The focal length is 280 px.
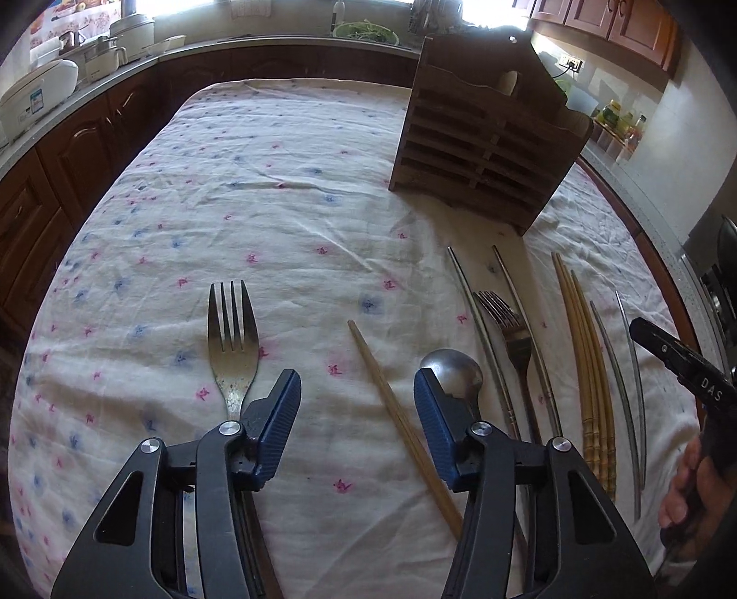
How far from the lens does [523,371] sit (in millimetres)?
149

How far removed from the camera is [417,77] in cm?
15.0

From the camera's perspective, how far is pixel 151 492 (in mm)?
46

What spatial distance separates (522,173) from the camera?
19.0 centimetres

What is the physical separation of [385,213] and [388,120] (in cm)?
21.5

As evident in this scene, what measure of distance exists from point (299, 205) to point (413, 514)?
0.21 m

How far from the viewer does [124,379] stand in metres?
0.11

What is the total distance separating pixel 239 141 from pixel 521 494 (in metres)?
0.38

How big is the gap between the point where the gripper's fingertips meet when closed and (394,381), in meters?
0.02

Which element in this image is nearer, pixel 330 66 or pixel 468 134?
pixel 468 134

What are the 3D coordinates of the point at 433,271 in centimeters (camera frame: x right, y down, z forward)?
(5.4, -2.1, 18.7)

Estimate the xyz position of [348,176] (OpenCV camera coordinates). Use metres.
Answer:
(-0.005, -0.111, 0.235)

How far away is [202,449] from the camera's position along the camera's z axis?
2.54 inches

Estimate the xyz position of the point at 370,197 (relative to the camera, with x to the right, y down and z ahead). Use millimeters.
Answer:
(13, -86, 221)

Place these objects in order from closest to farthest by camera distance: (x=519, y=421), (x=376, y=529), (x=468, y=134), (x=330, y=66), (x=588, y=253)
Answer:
1. (x=376, y=529)
2. (x=519, y=421)
3. (x=468, y=134)
4. (x=588, y=253)
5. (x=330, y=66)

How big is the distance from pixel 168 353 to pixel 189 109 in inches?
16.05

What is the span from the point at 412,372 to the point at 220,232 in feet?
0.50

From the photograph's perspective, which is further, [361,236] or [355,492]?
[361,236]

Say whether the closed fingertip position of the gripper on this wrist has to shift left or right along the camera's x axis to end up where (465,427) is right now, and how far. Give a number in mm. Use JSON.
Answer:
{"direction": "right", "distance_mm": 35}

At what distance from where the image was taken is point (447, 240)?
0.21m

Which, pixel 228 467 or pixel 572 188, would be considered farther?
pixel 572 188

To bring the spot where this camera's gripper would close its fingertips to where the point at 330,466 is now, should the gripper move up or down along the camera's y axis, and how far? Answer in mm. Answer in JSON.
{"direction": "down", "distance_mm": 40}

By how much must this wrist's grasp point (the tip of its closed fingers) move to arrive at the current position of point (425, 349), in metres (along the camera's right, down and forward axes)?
(0.040, -0.008, 0.024)

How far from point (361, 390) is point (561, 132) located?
0.771 ft

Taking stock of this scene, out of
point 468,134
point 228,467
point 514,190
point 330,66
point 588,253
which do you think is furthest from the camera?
point 330,66

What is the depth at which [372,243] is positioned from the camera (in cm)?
19.2

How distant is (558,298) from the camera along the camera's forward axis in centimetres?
19.9
